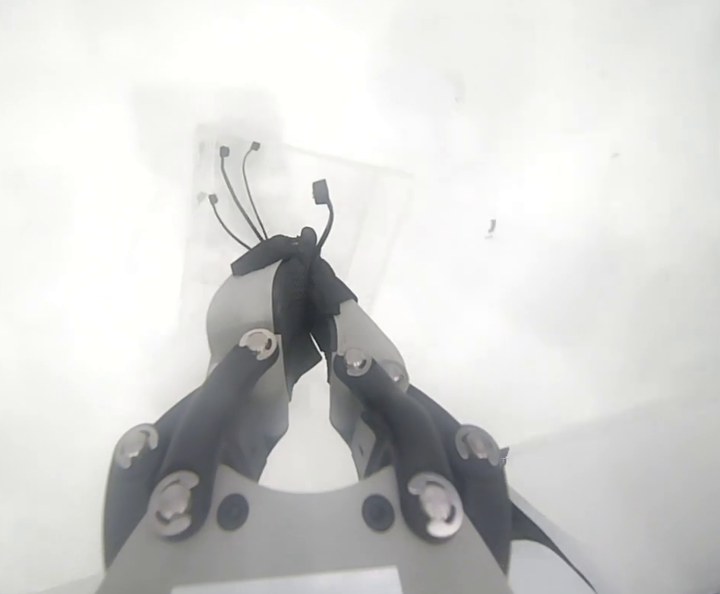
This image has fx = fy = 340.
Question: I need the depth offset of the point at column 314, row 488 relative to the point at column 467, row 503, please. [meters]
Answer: The point at column 314, row 488 sits 0.225 m further back.

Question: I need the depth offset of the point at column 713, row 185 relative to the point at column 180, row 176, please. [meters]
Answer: The point at column 713, row 185 sits 0.084 m further back.

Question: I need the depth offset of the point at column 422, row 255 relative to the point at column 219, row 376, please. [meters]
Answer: The point at column 422, row 255 sits 0.132 m further back.

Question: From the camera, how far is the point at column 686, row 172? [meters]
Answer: Somewhere near 0.232 m.

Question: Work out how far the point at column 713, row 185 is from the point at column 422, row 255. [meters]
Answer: About 0.187 m apart.

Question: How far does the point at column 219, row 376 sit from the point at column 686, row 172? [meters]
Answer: 0.291 m or so.

